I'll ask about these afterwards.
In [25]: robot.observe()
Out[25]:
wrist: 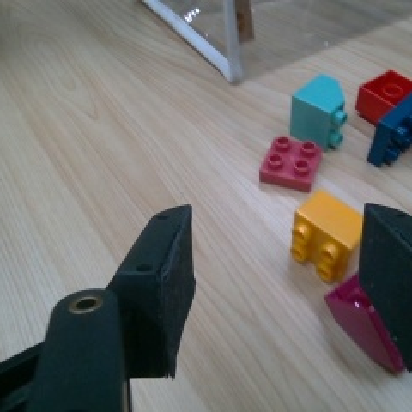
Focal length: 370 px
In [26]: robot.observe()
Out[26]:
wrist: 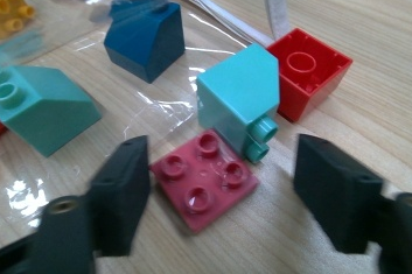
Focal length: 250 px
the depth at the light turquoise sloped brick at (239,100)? 9.0cm
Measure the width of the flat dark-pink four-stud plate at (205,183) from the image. 3.1cm
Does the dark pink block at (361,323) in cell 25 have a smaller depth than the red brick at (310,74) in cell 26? no
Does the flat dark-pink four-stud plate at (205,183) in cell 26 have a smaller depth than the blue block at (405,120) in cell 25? yes
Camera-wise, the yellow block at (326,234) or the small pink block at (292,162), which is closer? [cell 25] the yellow block
